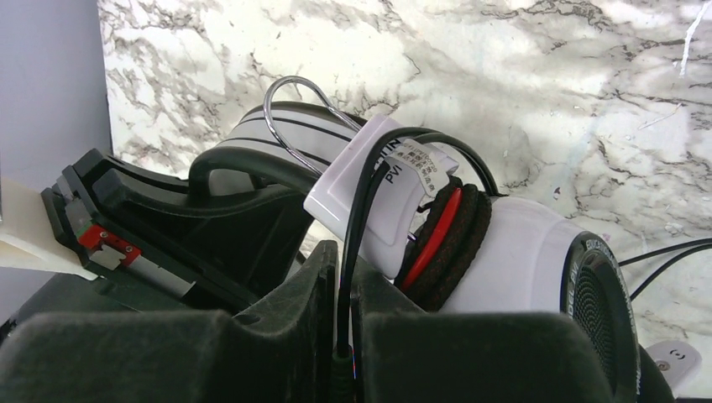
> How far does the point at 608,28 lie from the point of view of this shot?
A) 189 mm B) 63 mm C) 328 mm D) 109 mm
A)
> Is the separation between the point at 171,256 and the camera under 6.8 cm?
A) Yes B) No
B)
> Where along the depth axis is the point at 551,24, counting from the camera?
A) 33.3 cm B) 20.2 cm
B)
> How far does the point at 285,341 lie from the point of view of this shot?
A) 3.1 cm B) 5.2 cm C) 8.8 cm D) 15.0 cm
B)
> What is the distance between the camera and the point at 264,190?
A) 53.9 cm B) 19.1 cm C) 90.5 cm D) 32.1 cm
B)
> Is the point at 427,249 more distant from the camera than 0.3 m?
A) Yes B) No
B)
